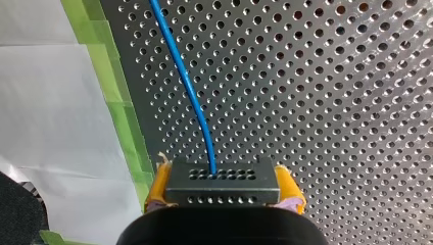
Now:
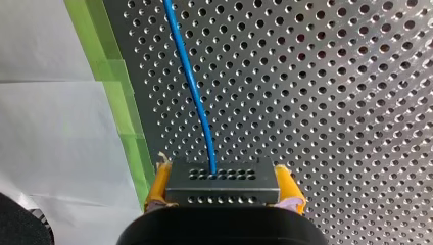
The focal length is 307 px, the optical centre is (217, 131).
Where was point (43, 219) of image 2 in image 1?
[35, 192]
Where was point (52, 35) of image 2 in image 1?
out of view
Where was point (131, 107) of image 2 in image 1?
[117, 73]
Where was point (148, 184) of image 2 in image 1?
[138, 155]
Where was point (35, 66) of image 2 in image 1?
[15, 29]
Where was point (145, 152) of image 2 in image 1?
[134, 123]
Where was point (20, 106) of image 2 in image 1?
[3, 73]
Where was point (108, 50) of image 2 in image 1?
[91, 9]
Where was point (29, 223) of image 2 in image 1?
[19, 195]
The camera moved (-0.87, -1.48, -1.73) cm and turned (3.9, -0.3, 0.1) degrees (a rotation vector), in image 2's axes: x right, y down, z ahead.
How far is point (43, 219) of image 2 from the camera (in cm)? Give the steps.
Same point in image 1: (35, 192)
Lens distortion: small
With the camera's turn undone = (35, 192) rotated by (-3.9, 0.3, -0.1) degrees = (34, 214)
Shift in x = 34 − 43 = -9 px, too small to triangulate
Depth by eye ≈ 66.0 cm
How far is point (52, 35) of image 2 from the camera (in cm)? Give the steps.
Same point in image 1: out of view, so can't triangulate
Depth by eye ≈ 39.2 cm
